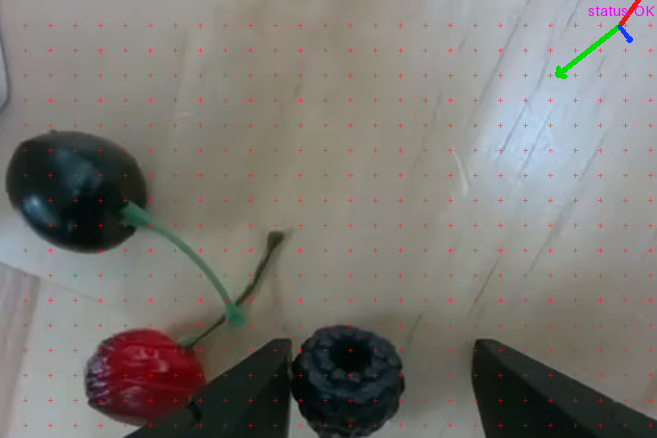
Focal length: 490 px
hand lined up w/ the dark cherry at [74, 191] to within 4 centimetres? no
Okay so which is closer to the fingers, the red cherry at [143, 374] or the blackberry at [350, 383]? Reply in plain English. Measured against the red cherry at [143, 374] and the blackberry at [350, 383], the gripper tips sit closer to the blackberry.
